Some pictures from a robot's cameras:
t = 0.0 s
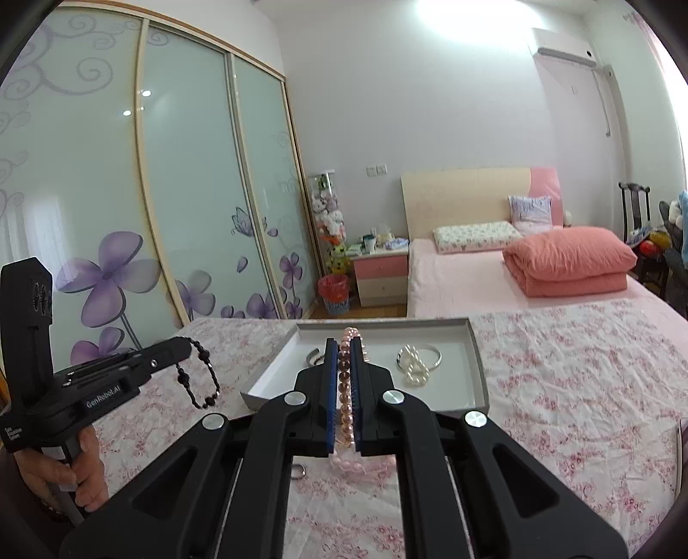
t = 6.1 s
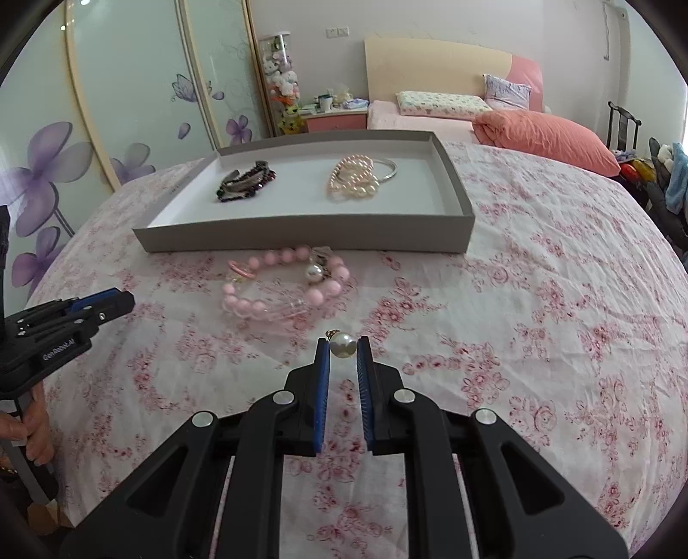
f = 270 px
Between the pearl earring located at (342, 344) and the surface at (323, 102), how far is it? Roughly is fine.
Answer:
205 centimetres
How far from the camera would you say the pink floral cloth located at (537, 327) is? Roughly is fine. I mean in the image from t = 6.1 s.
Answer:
14 centimetres
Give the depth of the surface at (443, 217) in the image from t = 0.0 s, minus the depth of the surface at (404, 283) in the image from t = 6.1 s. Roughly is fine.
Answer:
191 centimetres
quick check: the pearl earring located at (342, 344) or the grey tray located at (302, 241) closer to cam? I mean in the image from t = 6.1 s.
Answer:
the pearl earring
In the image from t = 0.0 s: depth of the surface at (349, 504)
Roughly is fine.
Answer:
19 centimetres
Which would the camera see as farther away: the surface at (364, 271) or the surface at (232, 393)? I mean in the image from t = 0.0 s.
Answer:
the surface at (364, 271)
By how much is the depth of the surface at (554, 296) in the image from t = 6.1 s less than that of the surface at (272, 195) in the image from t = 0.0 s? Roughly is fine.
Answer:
170 centimetres
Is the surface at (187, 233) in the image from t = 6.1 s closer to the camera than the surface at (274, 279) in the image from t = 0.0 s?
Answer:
yes
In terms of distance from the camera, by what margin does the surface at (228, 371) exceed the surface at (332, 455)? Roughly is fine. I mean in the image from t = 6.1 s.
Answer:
4 centimetres
